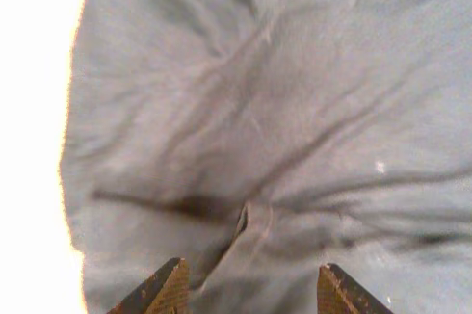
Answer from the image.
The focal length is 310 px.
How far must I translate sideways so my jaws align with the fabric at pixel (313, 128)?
Best guess: 3.8 centimeters right.

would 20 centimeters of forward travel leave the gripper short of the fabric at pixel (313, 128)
No.

